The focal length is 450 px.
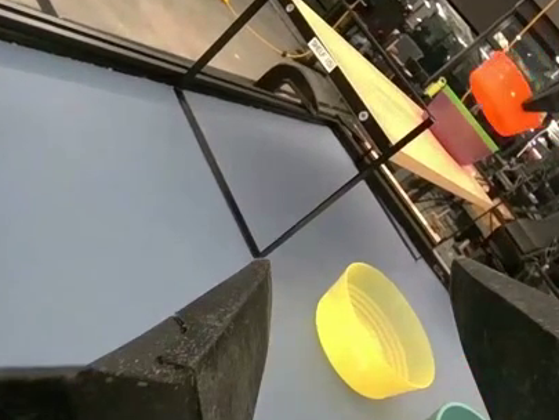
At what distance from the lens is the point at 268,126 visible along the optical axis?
2.054 ft

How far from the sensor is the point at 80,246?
279 mm

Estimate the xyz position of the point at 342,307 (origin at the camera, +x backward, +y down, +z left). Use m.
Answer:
(-0.394, 0.086, -0.057)

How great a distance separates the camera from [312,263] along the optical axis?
1.570 ft

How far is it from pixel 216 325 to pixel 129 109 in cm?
37.2

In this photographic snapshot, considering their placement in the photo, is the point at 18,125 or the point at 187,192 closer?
the point at 18,125

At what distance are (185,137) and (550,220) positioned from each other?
0.57 metres

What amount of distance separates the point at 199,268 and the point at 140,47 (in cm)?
23.8

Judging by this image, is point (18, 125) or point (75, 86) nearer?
point (18, 125)

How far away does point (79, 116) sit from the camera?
1.154ft

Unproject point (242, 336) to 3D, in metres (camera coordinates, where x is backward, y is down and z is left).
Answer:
(-0.079, 0.022, 0.006)

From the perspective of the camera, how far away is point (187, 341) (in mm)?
67

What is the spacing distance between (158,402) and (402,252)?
71.1 cm

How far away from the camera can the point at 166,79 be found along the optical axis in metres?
0.47

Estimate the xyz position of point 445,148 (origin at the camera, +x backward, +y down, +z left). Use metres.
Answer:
(-0.625, -0.089, -0.240)

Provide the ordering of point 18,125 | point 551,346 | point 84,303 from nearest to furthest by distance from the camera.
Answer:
point 551,346 < point 84,303 < point 18,125

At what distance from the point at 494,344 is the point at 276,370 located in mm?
273

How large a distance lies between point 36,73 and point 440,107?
49.1 cm

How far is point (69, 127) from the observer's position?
337 mm

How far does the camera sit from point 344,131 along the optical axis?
811 millimetres

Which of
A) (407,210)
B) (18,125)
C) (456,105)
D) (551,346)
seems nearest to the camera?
(551,346)

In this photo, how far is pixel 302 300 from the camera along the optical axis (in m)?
0.42

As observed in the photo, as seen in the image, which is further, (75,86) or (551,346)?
(75,86)
